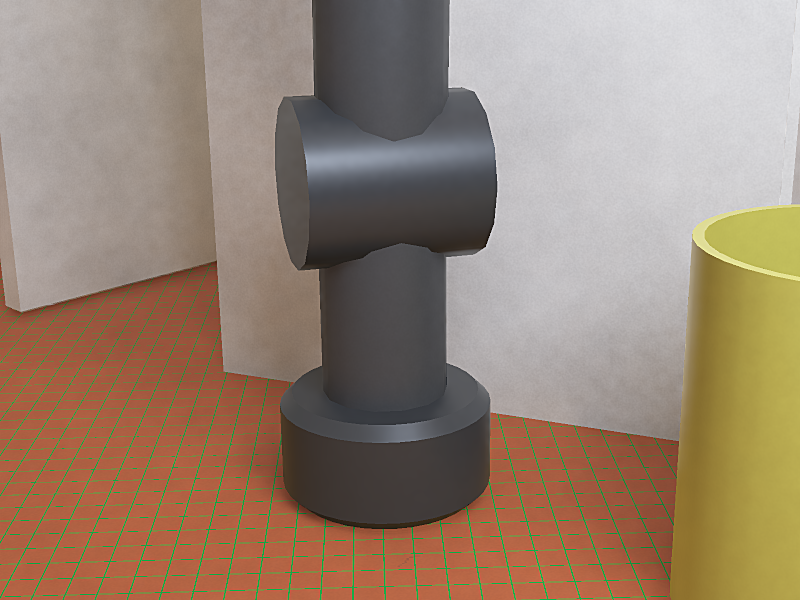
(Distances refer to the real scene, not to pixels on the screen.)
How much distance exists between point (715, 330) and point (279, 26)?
0.23 metres

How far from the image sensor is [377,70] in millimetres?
337

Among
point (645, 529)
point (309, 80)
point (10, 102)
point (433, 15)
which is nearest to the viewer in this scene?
point (433, 15)

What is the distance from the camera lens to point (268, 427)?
0.45 meters

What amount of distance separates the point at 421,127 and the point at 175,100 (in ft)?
0.98

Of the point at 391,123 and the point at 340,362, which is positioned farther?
the point at 340,362

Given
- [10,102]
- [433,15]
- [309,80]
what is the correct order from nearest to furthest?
[433,15] < [309,80] < [10,102]

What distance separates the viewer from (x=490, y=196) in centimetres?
35.3

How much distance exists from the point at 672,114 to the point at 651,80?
13 mm

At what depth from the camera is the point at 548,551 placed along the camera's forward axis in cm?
35.7

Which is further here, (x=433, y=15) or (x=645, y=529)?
(x=645, y=529)

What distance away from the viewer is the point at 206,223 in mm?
644

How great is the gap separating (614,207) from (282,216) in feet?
0.38

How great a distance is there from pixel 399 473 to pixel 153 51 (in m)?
0.32

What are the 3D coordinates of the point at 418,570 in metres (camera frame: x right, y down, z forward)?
(0.005, 0.078, 0.348)

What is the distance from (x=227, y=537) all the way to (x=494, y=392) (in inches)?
5.11

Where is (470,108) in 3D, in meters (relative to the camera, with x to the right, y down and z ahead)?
(0.021, -0.057, 0.356)

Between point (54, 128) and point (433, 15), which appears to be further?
point (54, 128)

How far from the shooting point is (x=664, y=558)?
0.35 metres

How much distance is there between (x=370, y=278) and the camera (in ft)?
1.17

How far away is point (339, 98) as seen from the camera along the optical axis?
0.34 meters

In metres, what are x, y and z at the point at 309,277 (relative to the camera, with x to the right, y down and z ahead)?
(-0.036, -0.009, 0.473)

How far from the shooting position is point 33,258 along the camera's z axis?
1.879ft
